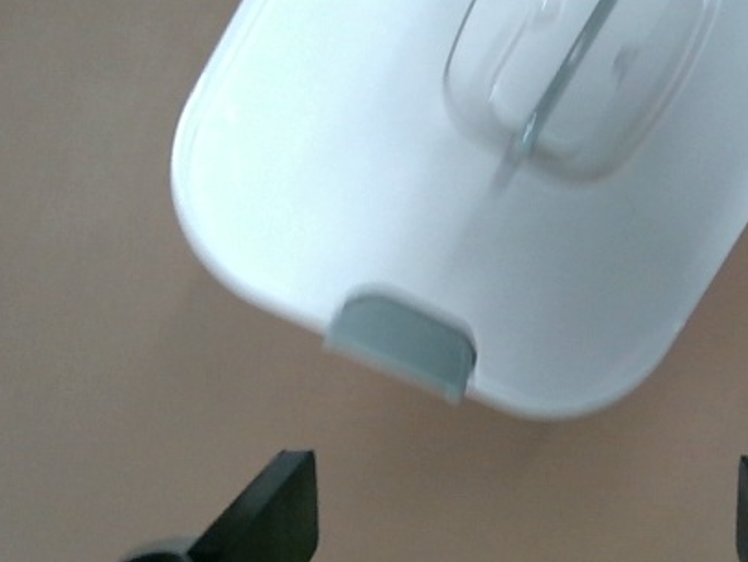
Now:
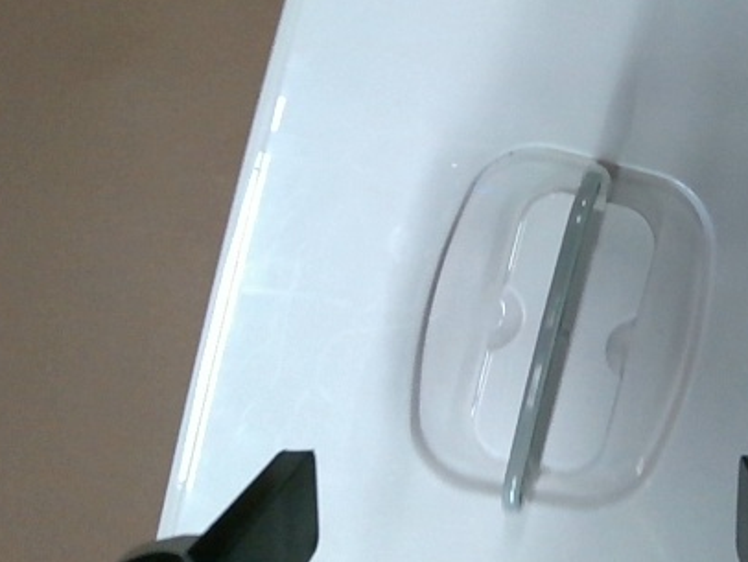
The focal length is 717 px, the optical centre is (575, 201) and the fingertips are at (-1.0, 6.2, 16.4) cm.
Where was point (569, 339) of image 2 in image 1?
[590, 42]
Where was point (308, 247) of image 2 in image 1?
out of view
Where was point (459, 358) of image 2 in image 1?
[497, 29]
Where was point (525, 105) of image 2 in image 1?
out of view
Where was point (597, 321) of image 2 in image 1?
[615, 35]
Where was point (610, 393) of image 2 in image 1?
[606, 98]
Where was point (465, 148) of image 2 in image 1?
out of view
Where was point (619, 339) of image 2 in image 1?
[623, 59]
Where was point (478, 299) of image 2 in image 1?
out of view
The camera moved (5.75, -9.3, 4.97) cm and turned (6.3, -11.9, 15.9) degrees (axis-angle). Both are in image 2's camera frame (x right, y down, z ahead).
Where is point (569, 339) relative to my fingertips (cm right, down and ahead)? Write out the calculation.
In image 1: (590, 42)
Lens distortion: small
With the camera's turn undone = (590, 42) rotated by (-6.3, 11.9, -15.9) degrees = (704, 101)
Shift in y = 101 - 339 = -238 px
Pixels from centre = 101 - 201 = -100 px
Depth = (focal length * move down - pixels from centre * move ahead) / shift = (717 * (-9.3) - (-100) * 4.97) / (-238) = (-6668.1 - (-497)) / (-238) = -6171.1 / (-238) = 25.9 cm
Right of the camera = (x - centre x) * depth / focal length = (569 - 575) * 25.9 / 717 = -0.2 cm
Down from the camera = (y - centre y) * depth / focal length = (339 - 201) * 25.9 / 717 = 5.0 cm
From the fingertips = (right, down, depth) - fingertips = (-0.2, 5.0, 25.9) - (-1.0, 6.2, 16.4) = (0.8, -1.2, 9.5) cm
Is that point where the fingertips would close? no
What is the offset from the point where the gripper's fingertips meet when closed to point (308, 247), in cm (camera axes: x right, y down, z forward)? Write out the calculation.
In image 1: out of view, so can't triangulate
Estimated depth ≈ 24.2 cm
Right of the camera = (x - centre x) * depth / focal length = (308 - 575) * 24.2 / 717 = -9.0 cm
Down from the camera = (y - centre y) * depth / focal length = (247 - 201) * 24.2 / 717 = 1.6 cm
From the fingertips = (right, down, depth) - fingertips = (-9.0, 1.6, 24.2) - (-1.0, 6.2, 16.4) = (-8.0, -4.6, 7.8) cm
Is that point where the fingertips would close? no
